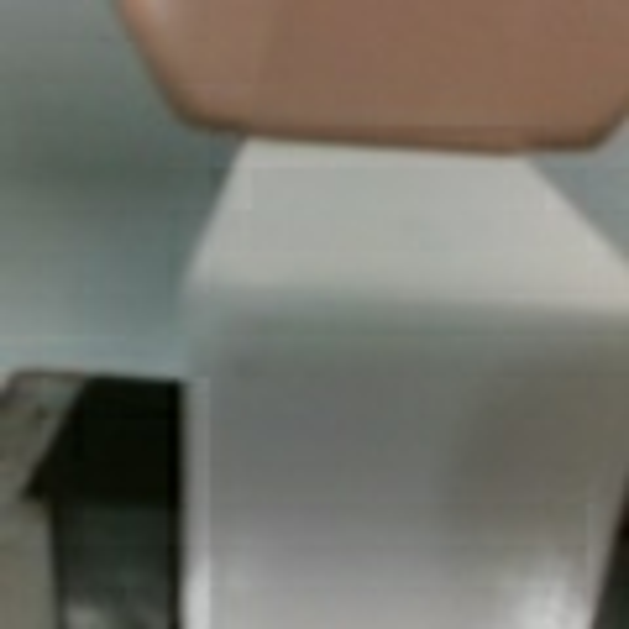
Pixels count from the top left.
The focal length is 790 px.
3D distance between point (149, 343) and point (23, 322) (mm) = 28
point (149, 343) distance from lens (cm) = 18.3
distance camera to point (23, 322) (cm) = 18.1
